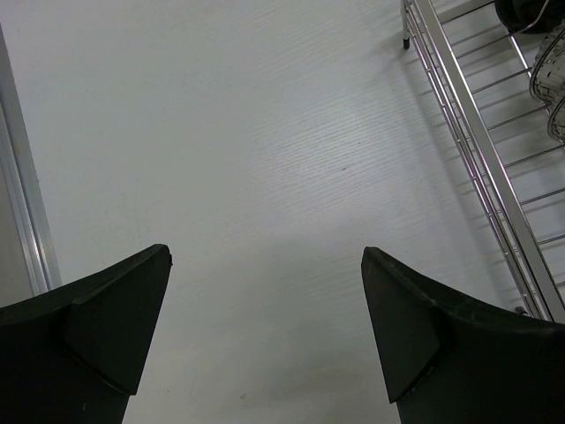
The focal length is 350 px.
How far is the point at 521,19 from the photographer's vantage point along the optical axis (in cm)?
24.4

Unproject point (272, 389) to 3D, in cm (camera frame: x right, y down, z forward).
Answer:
(-0.3, 15.1, 30.1)

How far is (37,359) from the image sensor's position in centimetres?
7.0

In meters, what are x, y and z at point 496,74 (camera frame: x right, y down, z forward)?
(0.180, -0.115, 0.279)

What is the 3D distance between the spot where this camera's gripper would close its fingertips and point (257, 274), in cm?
16.6

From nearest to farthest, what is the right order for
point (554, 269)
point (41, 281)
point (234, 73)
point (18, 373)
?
point (18, 373)
point (554, 269)
point (234, 73)
point (41, 281)

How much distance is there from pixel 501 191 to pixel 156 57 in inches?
12.91

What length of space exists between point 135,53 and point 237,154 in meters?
0.158

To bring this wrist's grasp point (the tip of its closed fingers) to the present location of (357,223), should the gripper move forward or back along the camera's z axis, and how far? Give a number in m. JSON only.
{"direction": "forward", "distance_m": 0.146}

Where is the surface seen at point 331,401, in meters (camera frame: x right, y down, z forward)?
(0.047, 0.156, 0.289)

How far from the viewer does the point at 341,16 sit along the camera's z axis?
310 mm

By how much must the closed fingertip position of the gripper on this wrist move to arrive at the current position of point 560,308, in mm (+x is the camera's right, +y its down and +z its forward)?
(143, 29, 17)

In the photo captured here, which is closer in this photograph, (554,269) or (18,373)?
(18,373)

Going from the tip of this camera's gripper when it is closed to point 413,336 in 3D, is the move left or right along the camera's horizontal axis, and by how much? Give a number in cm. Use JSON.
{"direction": "right", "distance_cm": 4.2}

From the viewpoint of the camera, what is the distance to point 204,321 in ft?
1.045

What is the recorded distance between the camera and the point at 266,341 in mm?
305

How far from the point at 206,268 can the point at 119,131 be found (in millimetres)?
169

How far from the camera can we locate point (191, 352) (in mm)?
319

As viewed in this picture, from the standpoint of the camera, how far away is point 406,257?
285 mm

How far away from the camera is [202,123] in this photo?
333 mm

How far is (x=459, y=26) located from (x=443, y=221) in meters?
0.164

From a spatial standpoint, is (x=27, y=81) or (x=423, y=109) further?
(x=27, y=81)

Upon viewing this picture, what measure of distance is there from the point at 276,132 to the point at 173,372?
0.243 m

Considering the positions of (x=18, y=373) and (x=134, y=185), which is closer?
(x=18, y=373)

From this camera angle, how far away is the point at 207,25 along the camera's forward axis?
1.112 feet

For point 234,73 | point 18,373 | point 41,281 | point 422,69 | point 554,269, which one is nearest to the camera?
point 18,373

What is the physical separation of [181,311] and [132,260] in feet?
0.713
